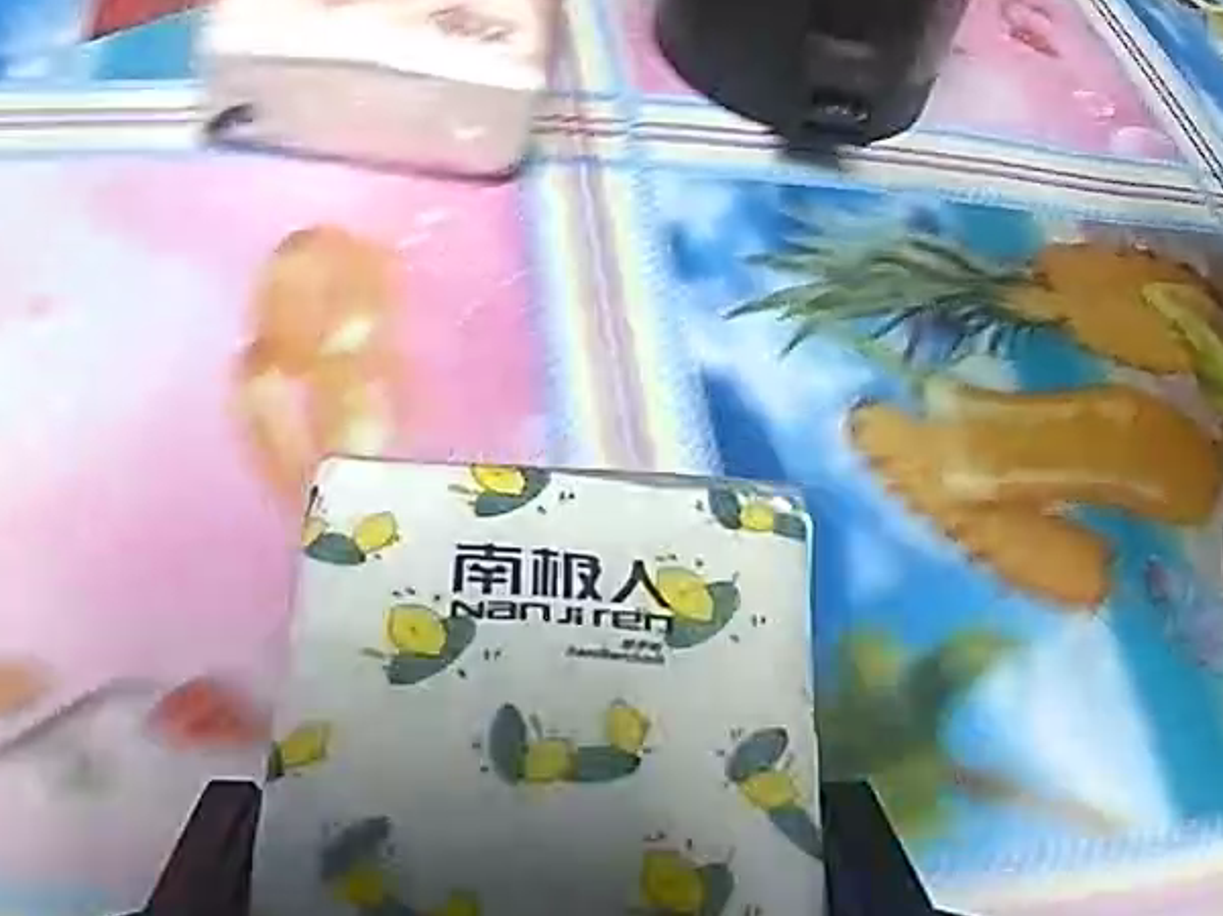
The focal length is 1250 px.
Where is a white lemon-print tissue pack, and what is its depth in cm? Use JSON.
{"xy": [540, 880], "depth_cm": 10.6}
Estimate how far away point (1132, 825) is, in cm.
15.0
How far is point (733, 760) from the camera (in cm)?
11.5
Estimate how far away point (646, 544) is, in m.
0.128
